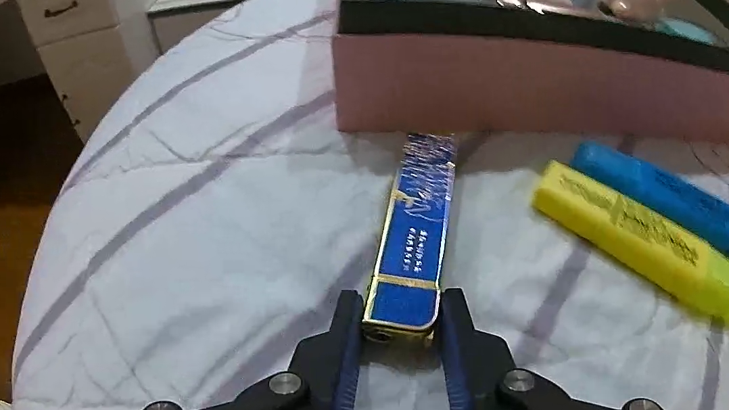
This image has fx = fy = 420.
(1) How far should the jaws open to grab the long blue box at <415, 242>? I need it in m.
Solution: 0.020
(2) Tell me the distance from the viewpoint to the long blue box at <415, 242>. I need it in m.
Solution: 0.128
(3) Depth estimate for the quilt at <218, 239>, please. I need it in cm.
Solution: 13.2
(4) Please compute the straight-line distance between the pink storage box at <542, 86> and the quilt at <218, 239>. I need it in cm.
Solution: 13.9
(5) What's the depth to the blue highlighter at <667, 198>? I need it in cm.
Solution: 14.2
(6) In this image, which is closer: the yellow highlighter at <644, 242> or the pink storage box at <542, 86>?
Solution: yellow highlighter
